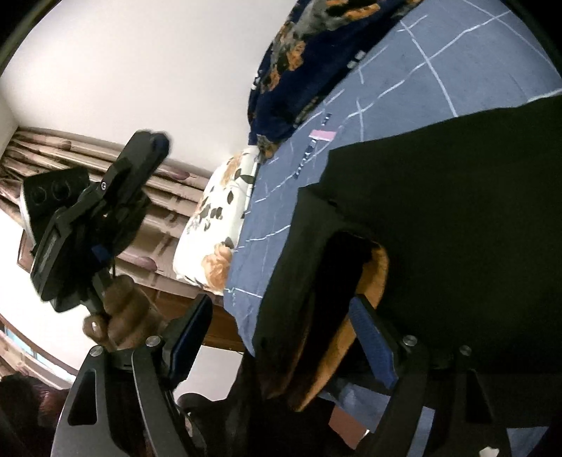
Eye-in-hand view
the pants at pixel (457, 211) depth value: 9.3 cm
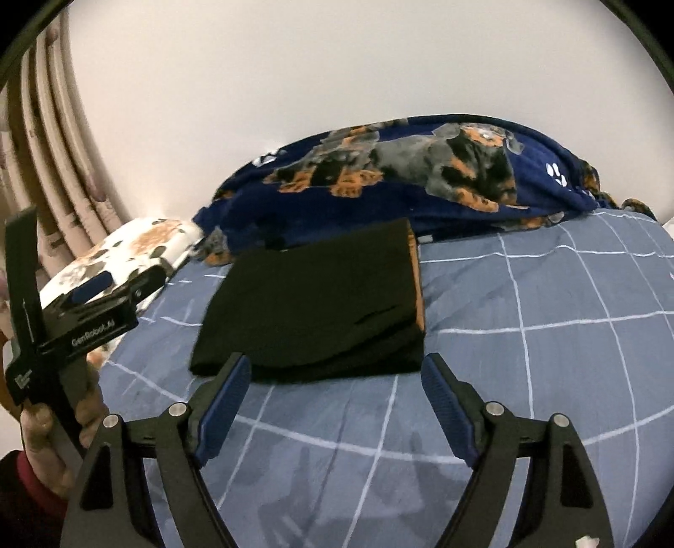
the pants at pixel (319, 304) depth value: 27.9 cm
